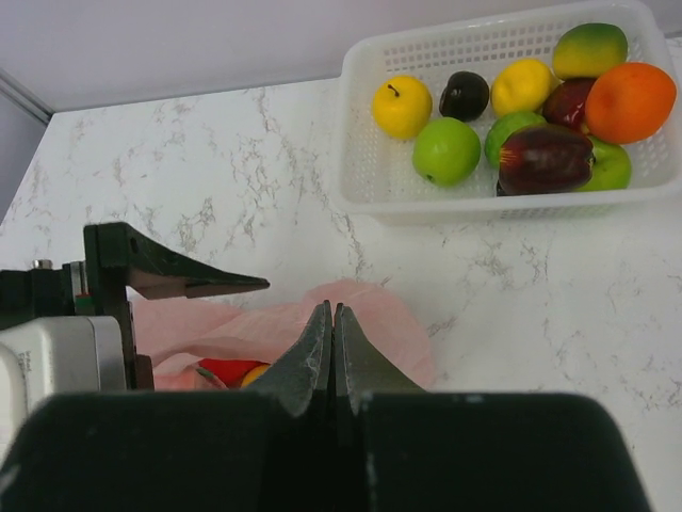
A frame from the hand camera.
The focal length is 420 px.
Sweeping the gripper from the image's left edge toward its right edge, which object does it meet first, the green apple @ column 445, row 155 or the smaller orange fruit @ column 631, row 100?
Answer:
the green apple
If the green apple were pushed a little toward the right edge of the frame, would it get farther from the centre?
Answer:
yes
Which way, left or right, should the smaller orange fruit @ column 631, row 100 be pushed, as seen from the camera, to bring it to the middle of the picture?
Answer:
left
